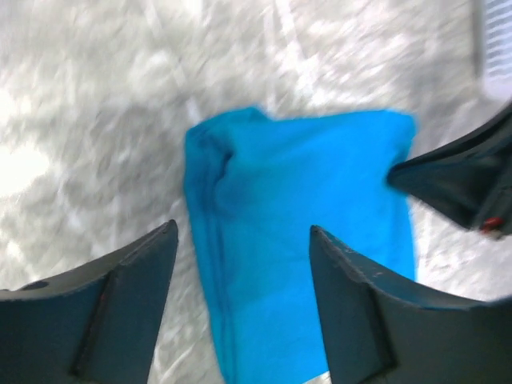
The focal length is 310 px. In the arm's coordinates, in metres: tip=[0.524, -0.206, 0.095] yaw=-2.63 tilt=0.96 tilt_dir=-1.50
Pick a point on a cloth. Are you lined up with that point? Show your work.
Cloth: at (266, 179)
Where the gripper would land if lowered vertically: (193, 215)
Gap right in the picture ≈ 0.050 m
Gap up in the picture ≈ 0.024 m
Picture right, in the arm's axes = (cos(yaw), sin(yaw)) = (cos(-2.63), sin(-2.63)) = (-0.872, -0.490)
Picture up, in the arm's axes = (-sin(yaw), cos(yaw)) = (0.490, -0.872)
Move = gap right * picture right + gap up * picture up = 0.050 * (-0.872, -0.490) + 0.024 * (0.490, -0.872) = (-0.032, -0.045) m
New position = tip + move = (0.524, -0.206) + (-0.032, -0.045) = (0.492, -0.251) m
Distance to move = sqrt((-0.032)^2 + (-0.045)^2) = 0.055 m
Lined up (within 0.02 m)? 0.055 >= 0.02, so no
